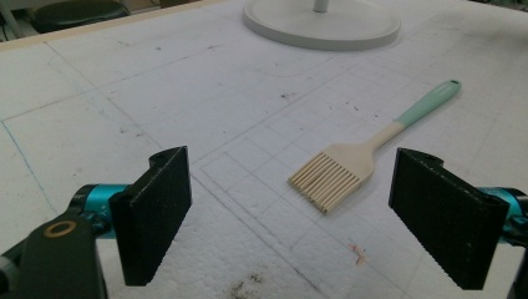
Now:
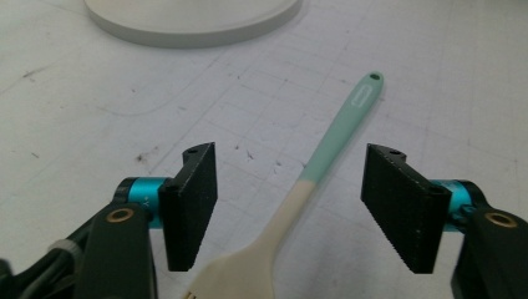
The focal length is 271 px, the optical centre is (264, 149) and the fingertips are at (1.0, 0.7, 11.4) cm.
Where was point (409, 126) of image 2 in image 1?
[479, 115]
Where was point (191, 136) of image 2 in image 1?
[316, 92]
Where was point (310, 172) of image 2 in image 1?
[399, 122]
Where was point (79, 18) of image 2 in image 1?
[237, 24]
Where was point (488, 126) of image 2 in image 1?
out of view
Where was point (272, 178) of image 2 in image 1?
[371, 121]
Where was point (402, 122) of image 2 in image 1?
[474, 112]
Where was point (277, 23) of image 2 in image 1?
[378, 43]
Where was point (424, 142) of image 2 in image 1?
[491, 126]
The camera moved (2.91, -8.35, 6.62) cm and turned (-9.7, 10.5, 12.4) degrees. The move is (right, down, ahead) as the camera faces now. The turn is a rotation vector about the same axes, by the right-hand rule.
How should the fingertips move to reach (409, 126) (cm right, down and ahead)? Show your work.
Match in image 1: (479, 115)
Lens distortion: small
With the camera's turn undone = (479, 115) rotated by (9.7, -10.5, -12.4) degrees = (400, 36)
Disparity in y = 36 - 126 = -90 px
Pixels from centre = 36 - 149 = -113 px
Depth = (focal length · move down - pixels from centre · move ahead) / disparity = (271 · (-8.35) - (-113) · 6.62) / (-90) = (-2262.85 - (-748.06)) / (-90) = -1514.79 / (-90) = 16.8 cm
Right of the camera = (x - centre x) · depth / focal length = (409 - 264) · 16.8 / 271 = 9.0 cm
Down from the camera = (y - centre y) · depth / focal length = (126 - 149) · 16.8 / 271 = -1.4 cm
Offset = (right, down, depth) - fingertips = (9.0, -1.4, 16.8) - (1.0, 0.7, 11.4) = (8.0, -2.1, 5.4) cm
Would closing now pinch that exact spot? no
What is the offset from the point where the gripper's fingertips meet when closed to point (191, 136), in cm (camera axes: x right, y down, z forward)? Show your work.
Match in image 1: (316, 92)
Lens distortion: small
With the camera's turn undone = (316, 92) rotated by (9.7, -10.5, -12.4) degrees = (248, 38)
Disparity in y = 38 - 136 = -98 px
Pixels from centre = 38 - 149 = -111 px
Depth = (focal length · move down - pixels from centre · move ahead) / disparity = (271 · (-8.35) - (-111) · 6.62) / (-98) = (-2262.85 - (-734.82)) / (-98) = -1528.03 / (-98) = 15.6 cm
Right of the camera = (x - centre x) · depth / focal length = (191 - 264) · 15.6 / 271 = -4.2 cm
Down from the camera = (y - centre y) · depth / focal length = (136 - 149) · 15.6 / 271 = -0.7 cm
Offset = (right, down, depth) - fingertips = (-4.2, -0.7, 15.6) - (1.0, 0.7, 11.4) = (-5.2, -1.4, 4.2) cm
Would closing now pinch that exact spot? no
